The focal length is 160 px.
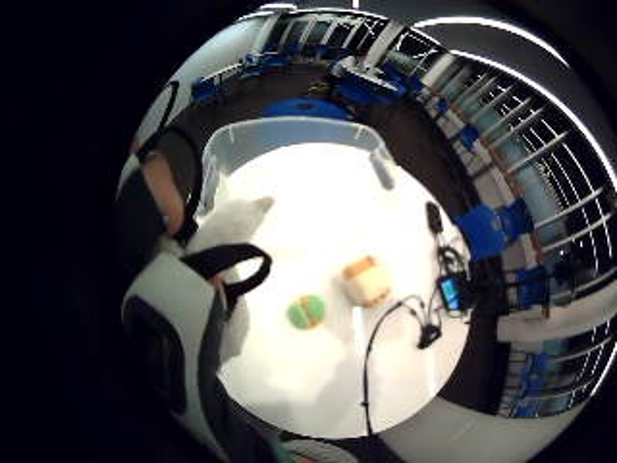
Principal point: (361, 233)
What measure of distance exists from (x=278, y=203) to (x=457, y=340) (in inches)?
33.00

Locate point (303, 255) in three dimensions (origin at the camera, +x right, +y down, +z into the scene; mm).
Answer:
(-140, 54, 364)

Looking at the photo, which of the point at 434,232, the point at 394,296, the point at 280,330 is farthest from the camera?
the point at 434,232

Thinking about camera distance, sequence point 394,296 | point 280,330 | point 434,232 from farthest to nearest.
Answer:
point 434,232
point 394,296
point 280,330

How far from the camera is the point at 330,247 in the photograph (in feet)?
1.328

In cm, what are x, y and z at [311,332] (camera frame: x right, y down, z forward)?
(-11.7, 23.1, 30.9)

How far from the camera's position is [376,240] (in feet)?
1.587

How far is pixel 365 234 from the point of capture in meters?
0.471

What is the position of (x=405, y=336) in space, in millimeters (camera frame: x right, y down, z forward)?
(135, 316, 405)

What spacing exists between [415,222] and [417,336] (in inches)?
16.52

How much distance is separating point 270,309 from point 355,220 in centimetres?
33.2

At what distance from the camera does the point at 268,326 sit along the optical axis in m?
0.271

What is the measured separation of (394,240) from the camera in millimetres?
518

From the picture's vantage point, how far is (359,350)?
13.26 inches

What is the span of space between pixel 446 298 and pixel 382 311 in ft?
0.860

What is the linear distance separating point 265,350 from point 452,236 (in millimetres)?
869

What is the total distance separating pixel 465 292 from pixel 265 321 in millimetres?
600

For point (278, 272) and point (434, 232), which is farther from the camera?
point (434, 232)

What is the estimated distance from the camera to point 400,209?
23.16 inches

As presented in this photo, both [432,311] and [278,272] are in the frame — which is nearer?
[278,272]

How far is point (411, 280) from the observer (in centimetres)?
49.1

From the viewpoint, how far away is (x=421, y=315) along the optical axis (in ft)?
1.514

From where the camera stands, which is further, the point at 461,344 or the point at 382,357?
the point at 461,344
